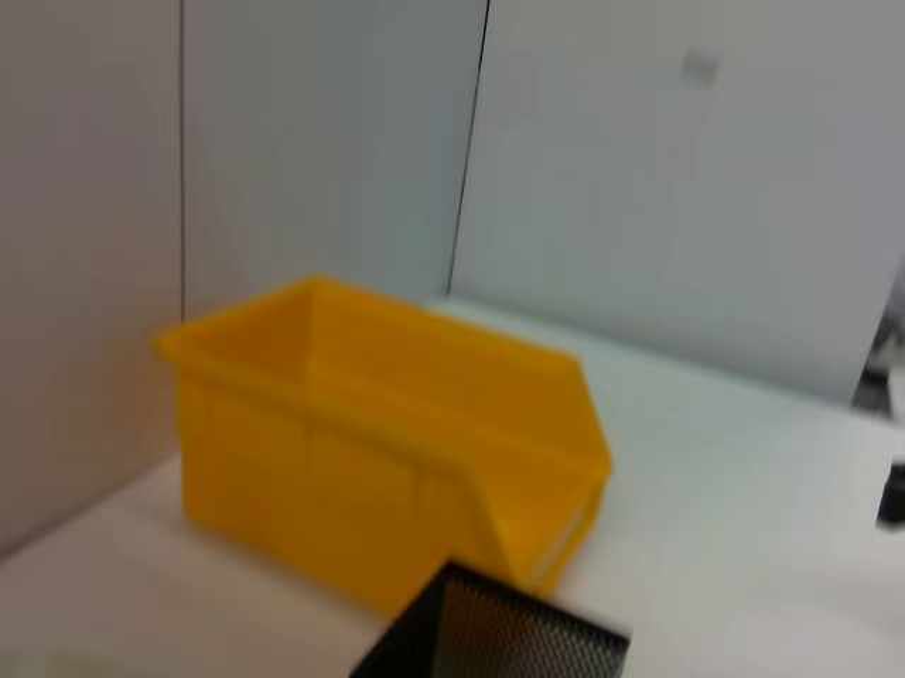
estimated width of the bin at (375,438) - 0.17 m
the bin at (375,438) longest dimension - 0.24 m
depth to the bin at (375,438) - 0.39 m
